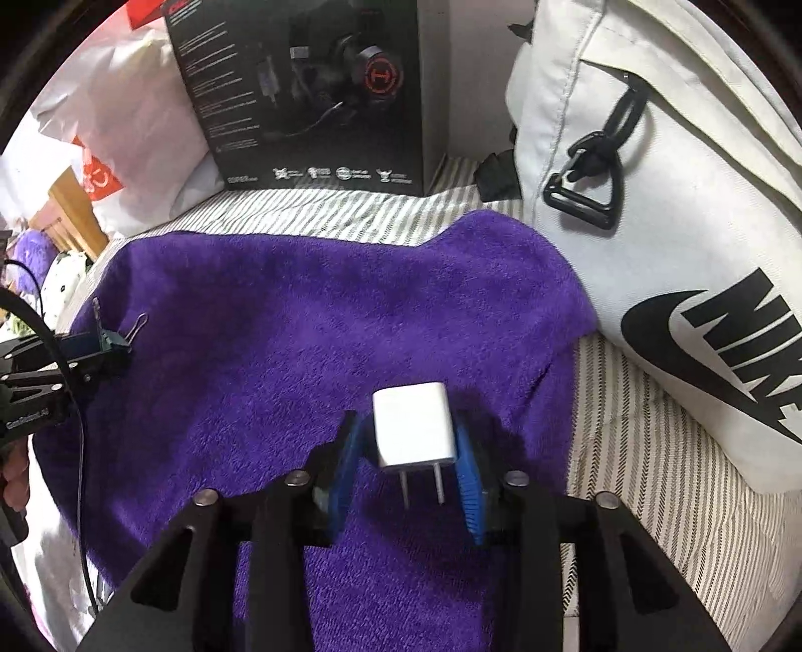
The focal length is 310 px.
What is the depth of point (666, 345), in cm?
10.3
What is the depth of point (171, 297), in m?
0.18
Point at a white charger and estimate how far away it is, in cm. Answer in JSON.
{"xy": [410, 415], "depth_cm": 10.6}
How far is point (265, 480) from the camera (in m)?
0.12
